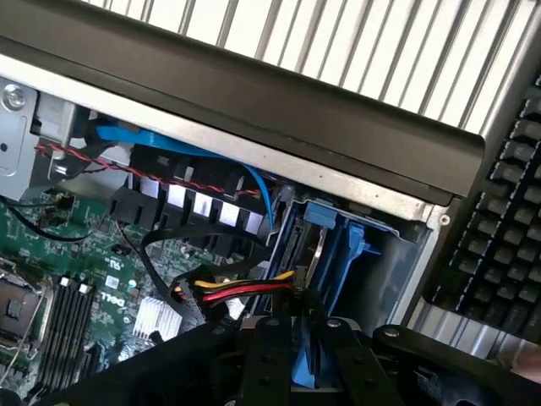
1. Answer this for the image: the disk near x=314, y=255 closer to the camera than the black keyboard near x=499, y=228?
yes
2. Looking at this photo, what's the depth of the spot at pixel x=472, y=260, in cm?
Somewhere near 29.3 centimetres.
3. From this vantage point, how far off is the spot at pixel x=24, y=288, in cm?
34.8 centimetres, roughly.
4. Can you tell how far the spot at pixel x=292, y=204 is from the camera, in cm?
It's roughly 17.8 centimetres from the lens.
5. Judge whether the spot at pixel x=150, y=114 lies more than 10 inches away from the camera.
no
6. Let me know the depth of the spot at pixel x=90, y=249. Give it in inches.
It's 13.5 inches away.
